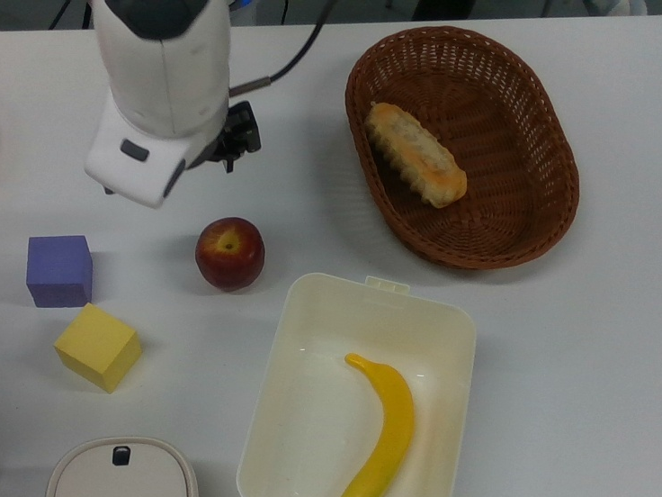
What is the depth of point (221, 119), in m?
0.61
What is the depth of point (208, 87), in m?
0.53
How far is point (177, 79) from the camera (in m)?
0.50
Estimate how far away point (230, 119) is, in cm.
70.5
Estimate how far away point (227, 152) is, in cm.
73.9
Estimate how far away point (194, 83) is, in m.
0.51
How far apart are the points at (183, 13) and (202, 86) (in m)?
0.07
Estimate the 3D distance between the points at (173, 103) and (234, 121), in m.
0.18
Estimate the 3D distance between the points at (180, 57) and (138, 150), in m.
0.12
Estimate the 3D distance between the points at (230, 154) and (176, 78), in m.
0.25
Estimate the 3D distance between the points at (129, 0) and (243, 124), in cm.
25.6
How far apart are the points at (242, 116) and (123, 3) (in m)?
0.26
